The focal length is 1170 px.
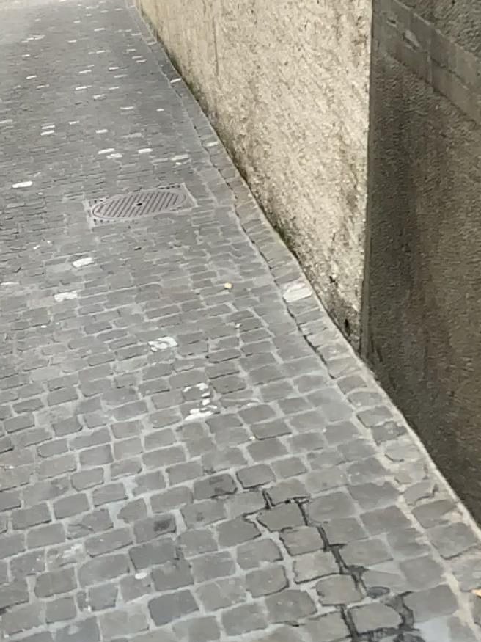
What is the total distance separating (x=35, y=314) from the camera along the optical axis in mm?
4341

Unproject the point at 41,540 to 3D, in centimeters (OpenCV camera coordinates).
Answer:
(-47, 51, 288)

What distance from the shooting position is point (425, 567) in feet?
8.27

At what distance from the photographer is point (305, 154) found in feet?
12.6

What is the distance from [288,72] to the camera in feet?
12.9

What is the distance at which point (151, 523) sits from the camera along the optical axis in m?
2.87

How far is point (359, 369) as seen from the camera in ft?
11.4

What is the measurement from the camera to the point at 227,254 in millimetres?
4724

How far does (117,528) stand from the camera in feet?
9.41

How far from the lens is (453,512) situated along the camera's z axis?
8.76ft
